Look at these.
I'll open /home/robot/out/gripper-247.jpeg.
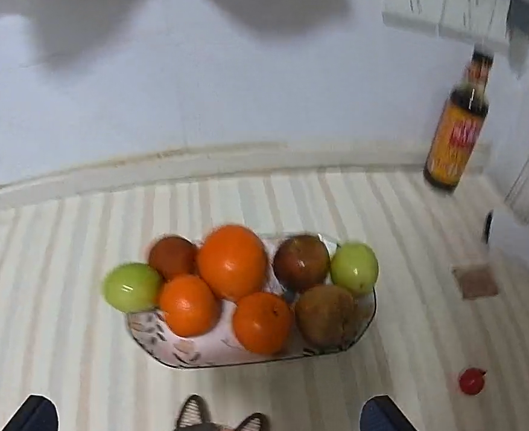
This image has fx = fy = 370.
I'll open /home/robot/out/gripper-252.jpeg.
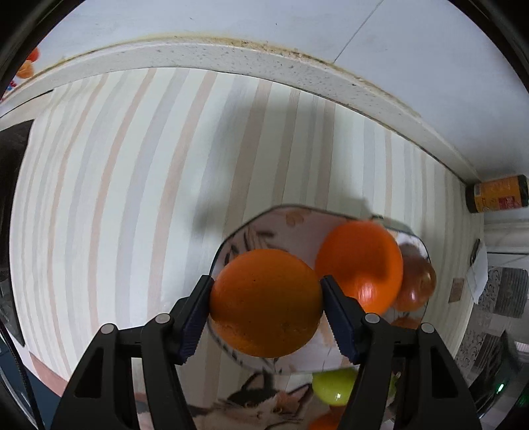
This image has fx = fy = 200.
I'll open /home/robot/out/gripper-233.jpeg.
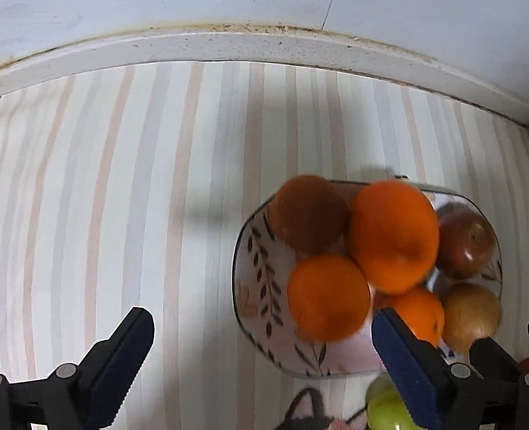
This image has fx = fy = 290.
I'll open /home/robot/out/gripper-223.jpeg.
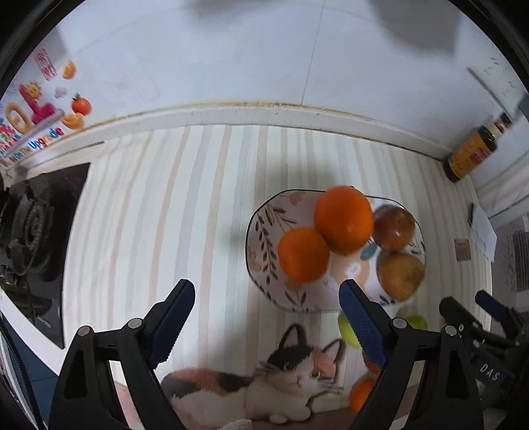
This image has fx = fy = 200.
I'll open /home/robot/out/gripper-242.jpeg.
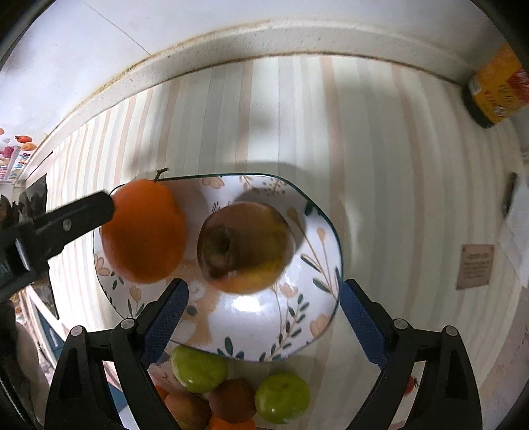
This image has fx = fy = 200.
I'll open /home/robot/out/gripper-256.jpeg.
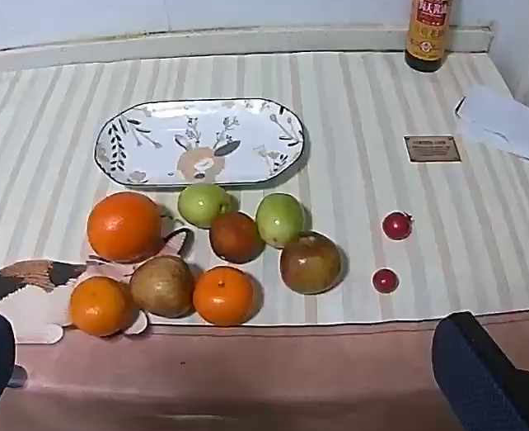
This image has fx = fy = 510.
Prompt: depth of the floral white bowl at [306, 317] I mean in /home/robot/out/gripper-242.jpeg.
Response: Somewhere near 15.3 cm.

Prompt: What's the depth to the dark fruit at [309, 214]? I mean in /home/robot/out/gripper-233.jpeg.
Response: Depth: 19.2 cm.

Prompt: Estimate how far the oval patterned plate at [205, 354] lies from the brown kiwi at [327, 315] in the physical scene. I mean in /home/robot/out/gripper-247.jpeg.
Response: Around 13.2 cm.

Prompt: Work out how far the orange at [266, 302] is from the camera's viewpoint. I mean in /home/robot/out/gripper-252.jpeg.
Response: 9.2 cm or so.

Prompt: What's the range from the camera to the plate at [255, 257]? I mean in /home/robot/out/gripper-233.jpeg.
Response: 22.6 cm or so.

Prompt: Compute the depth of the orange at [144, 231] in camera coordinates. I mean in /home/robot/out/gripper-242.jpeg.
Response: I'd say 12.3 cm.

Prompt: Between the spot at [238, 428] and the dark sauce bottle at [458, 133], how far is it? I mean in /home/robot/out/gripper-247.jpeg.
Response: Around 50.3 cm, point to point.

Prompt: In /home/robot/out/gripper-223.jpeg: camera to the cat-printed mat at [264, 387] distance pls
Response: Somewhere near 21.1 cm.

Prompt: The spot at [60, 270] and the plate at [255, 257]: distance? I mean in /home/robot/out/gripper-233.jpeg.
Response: My estimate is 19.0 cm.

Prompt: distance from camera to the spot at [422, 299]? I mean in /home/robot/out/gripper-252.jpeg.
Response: 15.6 cm, roughly.

